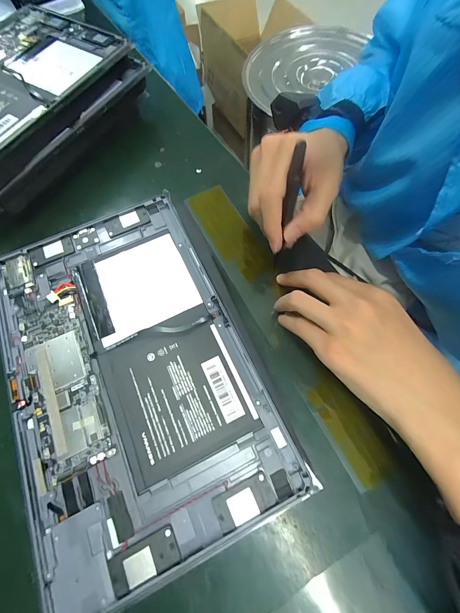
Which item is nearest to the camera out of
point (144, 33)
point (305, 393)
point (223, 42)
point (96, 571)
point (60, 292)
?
point (96, 571)

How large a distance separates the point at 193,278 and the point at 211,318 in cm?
3.8

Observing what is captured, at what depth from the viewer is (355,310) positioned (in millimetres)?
199

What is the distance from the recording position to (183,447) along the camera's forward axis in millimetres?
189

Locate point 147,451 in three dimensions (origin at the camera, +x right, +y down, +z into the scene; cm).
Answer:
(-5.6, 9.4, 18.7)

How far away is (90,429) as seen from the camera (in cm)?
19.0

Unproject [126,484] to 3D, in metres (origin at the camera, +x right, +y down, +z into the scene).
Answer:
(-0.067, 0.112, 0.183)

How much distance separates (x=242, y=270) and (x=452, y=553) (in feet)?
0.79

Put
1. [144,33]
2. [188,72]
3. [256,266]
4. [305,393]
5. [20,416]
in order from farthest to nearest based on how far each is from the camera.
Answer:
1. [188,72]
2. [144,33]
3. [256,266]
4. [305,393]
5. [20,416]

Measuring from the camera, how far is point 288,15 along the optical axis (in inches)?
39.28

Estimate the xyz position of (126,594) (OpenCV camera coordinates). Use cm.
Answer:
(-5.9, 15.9, 16.6)

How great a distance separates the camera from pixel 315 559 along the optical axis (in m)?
0.22

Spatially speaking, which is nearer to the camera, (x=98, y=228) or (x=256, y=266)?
(x=98, y=228)

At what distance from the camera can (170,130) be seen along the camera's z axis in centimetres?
34.4

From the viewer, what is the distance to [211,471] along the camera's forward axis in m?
0.19

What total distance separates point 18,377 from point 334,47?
3.510 ft

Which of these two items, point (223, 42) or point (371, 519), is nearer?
point (371, 519)

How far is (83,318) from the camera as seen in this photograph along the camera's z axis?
213 millimetres

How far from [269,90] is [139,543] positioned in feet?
3.12

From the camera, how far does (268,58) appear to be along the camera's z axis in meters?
0.73

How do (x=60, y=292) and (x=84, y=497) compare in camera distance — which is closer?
(x=84, y=497)

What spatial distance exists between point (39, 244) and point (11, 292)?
0.05m

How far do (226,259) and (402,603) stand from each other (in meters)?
0.29
